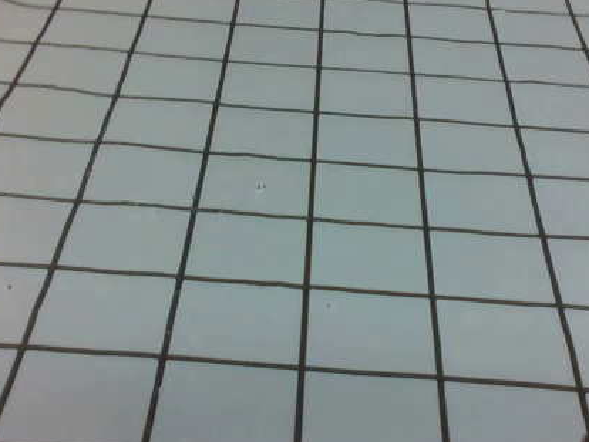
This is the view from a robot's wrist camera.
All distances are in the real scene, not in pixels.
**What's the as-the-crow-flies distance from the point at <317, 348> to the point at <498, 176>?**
14.1 cm

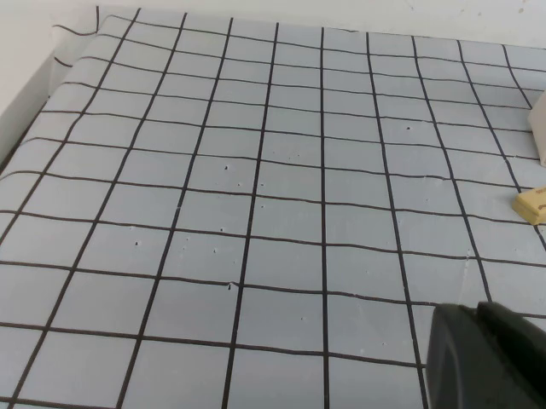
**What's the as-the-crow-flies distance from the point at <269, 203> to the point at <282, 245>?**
4.1 cm

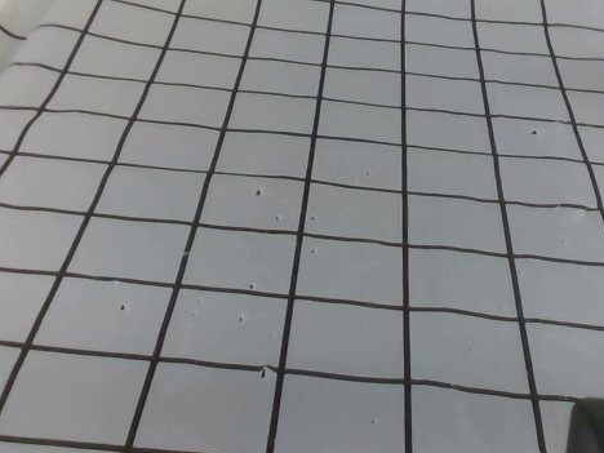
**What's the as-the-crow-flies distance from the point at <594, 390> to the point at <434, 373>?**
6.3 cm

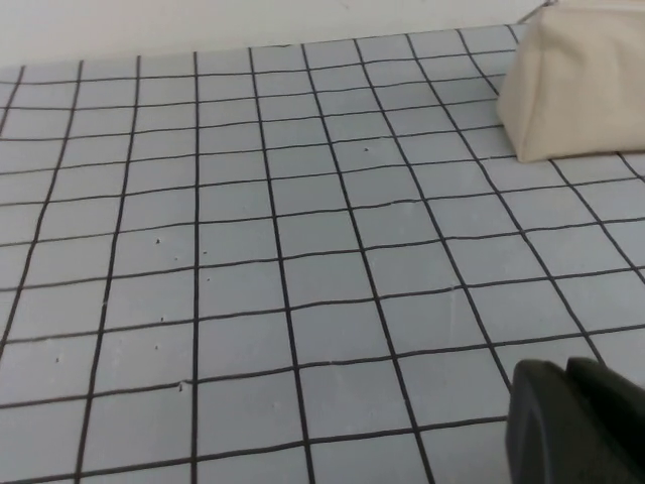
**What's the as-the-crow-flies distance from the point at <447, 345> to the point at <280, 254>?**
11.4 cm

